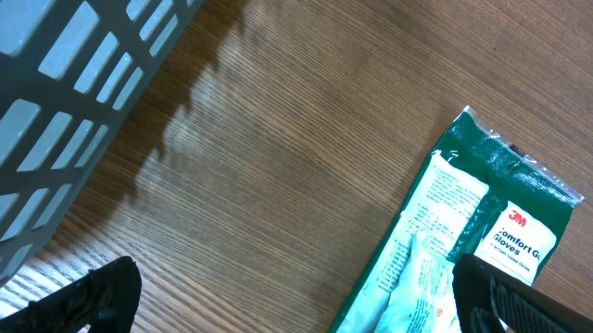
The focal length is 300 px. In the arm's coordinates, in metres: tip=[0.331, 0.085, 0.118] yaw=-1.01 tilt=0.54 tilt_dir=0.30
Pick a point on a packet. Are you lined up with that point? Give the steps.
Packet: at (493, 204)
Spot straight below the gripper: (268, 223)
Gap right in the picture: about 0.180 m
Gap up in the picture: about 0.013 m
Picture right, in the arm's axes = (cos(yaw), sin(yaw)) = (cos(-1.01), sin(-1.01)) = (0.532, -0.847)
Picture up, in the arm's axes = (-sin(yaw), cos(yaw)) = (0.847, 0.532)
Move = gap right * picture right + gap up * picture up = 0.180 * (0.532, -0.847) + 0.013 * (0.847, 0.532) = (0.107, -0.146) m
New position = tip + move = (0.331, 0.085) + (0.107, -0.146) = (0.438, -0.061) m
Length of the move = sqrt(0.107^2 + (-0.146)^2) = 0.181 m
Lined up (within 0.02 m)? 0.181 >= 0.02, so no
